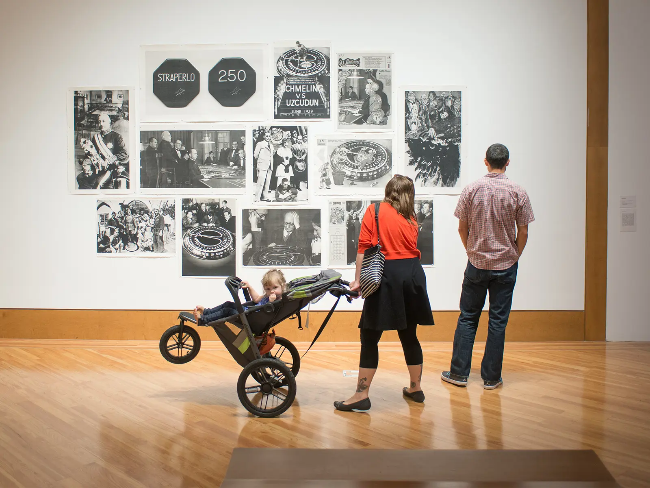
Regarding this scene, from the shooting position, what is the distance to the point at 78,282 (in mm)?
5652

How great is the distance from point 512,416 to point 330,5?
4.28 meters

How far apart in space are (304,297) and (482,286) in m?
1.49

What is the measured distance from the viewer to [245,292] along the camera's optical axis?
4.00 m

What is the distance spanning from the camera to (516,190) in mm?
4012

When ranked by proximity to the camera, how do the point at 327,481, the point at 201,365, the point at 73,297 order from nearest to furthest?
the point at 327,481
the point at 201,365
the point at 73,297

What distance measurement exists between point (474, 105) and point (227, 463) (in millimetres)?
4278

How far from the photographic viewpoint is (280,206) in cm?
552

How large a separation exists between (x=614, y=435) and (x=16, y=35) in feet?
21.4

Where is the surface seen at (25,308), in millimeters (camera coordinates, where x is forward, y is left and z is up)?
(5668, 3218, -692)

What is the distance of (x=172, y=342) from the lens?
5.87m

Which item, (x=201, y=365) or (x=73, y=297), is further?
(x=73, y=297)

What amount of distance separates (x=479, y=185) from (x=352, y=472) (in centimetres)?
239

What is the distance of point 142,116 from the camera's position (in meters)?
5.55

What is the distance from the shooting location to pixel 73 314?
5.63 metres

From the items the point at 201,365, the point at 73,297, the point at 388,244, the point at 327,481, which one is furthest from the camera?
the point at 73,297

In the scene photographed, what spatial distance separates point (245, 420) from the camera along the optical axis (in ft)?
11.3

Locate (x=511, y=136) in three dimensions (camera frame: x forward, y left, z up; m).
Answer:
(5.50, -1.94, 1.12)

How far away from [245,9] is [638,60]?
4.13 metres

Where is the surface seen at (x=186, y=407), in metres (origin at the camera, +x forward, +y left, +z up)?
(3.69, 0.97, -1.15)

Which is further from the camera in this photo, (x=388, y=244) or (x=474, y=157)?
(x=474, y=157)

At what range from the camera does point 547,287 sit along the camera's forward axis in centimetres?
554

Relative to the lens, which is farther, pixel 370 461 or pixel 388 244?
pixel 388 244
